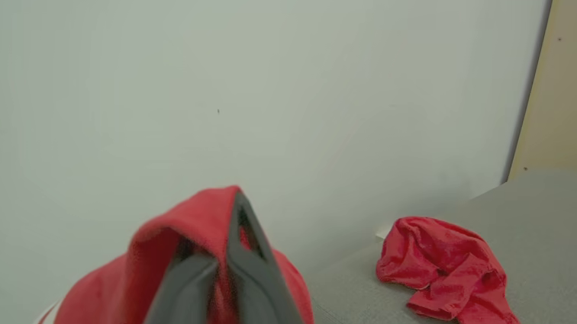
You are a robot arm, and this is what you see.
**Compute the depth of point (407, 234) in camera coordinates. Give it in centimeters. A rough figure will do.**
64 cm.

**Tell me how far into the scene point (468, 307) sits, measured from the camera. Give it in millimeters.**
552 mm.

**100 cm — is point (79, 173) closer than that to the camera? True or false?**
True.

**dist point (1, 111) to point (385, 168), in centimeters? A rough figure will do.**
95 cm.

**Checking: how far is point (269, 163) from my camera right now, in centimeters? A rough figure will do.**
81 cm.

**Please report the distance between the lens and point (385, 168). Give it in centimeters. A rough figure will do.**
112 cm.

